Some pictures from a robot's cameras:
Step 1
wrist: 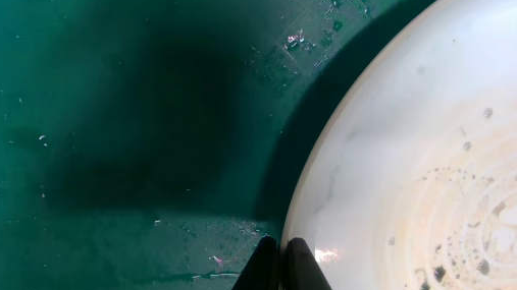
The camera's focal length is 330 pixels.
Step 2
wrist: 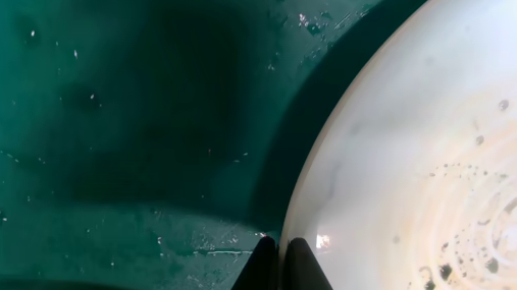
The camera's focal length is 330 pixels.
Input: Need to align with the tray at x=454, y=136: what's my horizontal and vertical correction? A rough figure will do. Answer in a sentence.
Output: The move is 6 cm right and 2 cm up.
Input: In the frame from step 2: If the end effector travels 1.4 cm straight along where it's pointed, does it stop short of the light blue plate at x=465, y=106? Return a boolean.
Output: true
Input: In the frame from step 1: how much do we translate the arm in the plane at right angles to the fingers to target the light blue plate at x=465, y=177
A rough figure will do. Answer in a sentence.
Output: Shift it 6 cm right and 1 cm up.
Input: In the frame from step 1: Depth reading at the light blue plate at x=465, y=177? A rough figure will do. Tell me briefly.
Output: Roughly 11 cm.
